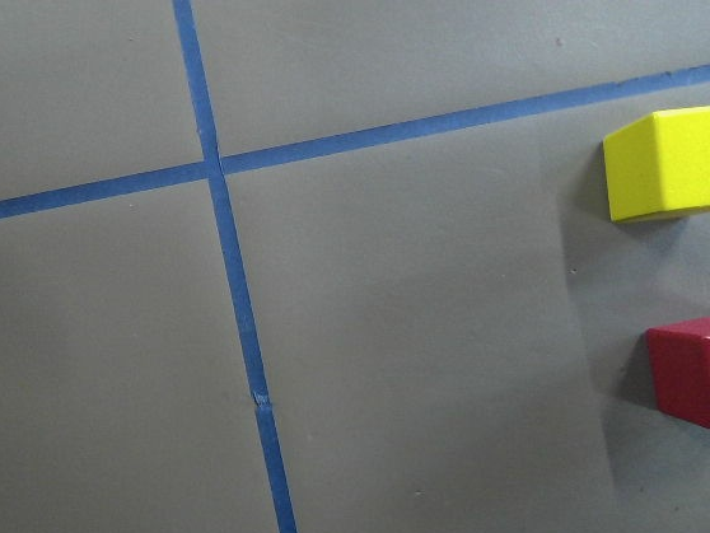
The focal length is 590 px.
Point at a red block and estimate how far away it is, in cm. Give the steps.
Pixel: (677, 346)
Endpoints: (678, 323), (678, 416)
Size in the image = 416 - 323 = 93 px
True size ≈ 5.1 cm
Distance from the camera = focal length * true size / size in the image = 590 * 5.1 / 93 = 32.4 cm
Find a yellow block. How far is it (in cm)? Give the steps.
Pixel: (657, 158)
Endpoints: (655, 112), (665, 216)
Size in the image = sqrt((665 - 655)^2 + (216 - 112)^2) = 104 px
True size ≈ 5.1 cm
Distance from the camera = focal length * true size / size in the image = 590 * 5.1 / 104 = 28.9 cm
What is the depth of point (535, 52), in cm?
33.6
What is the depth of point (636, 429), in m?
0.341
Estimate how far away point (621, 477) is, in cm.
34.1
